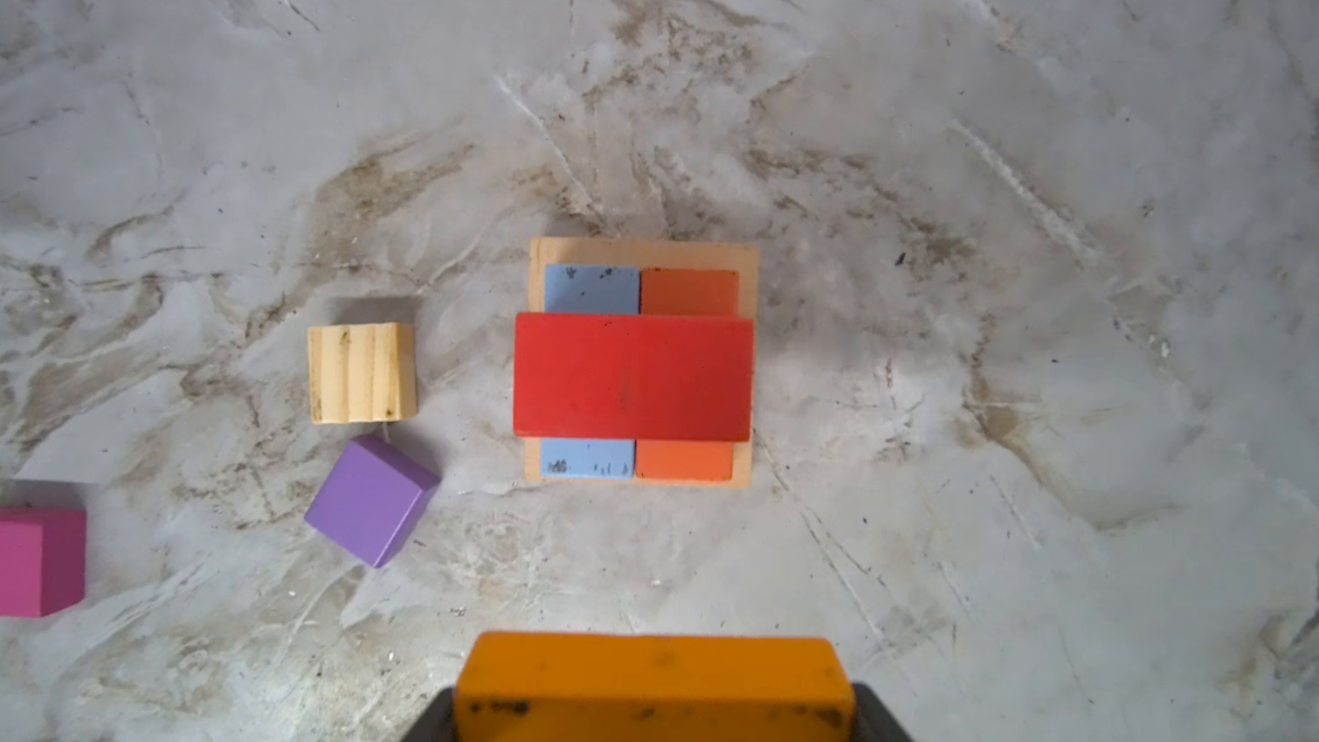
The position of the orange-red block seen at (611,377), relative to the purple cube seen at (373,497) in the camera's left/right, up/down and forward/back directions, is 81 millimetres to the right, 36 millimetres up and 46 millimetres back.
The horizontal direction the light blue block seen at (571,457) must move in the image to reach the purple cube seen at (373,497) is left.
